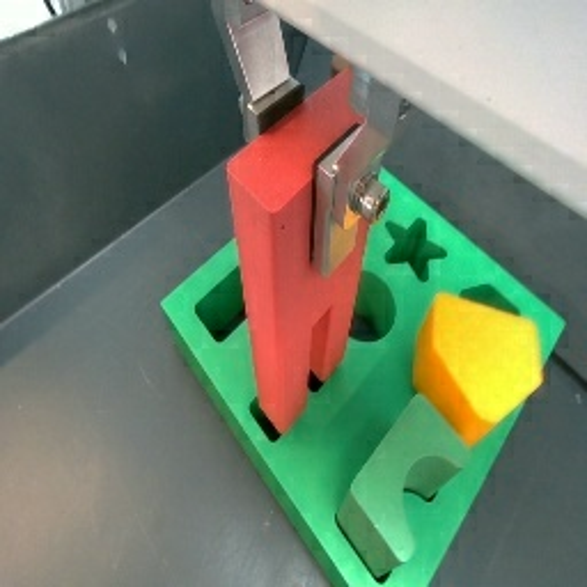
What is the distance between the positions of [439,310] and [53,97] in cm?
32.8

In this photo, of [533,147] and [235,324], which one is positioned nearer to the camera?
[533,147]

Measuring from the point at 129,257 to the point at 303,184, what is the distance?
11.80 inches

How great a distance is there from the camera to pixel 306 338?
18.5cm

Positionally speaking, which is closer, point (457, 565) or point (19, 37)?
point (457, 565)

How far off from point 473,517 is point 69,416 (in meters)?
0.32

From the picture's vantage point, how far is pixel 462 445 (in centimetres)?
18.8

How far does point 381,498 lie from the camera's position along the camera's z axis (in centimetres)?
17.5

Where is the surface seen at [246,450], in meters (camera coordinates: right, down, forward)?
(-0.030, 0.088, 0.267)

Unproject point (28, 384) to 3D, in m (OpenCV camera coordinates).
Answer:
(-0.221, 0.058, 0.303)

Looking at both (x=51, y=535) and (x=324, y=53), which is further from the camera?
(x=324, y=53)

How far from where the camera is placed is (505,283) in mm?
298

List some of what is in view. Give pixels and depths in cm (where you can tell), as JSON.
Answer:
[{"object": "board", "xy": [225, 379], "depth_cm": 25.5}, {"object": "light green arch", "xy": [409, 478]}]

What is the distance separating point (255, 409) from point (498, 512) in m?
0.19

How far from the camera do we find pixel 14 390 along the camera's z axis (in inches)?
11.79

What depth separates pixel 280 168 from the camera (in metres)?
0.12

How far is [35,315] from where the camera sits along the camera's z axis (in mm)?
332

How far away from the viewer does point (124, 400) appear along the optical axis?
0.30 meters
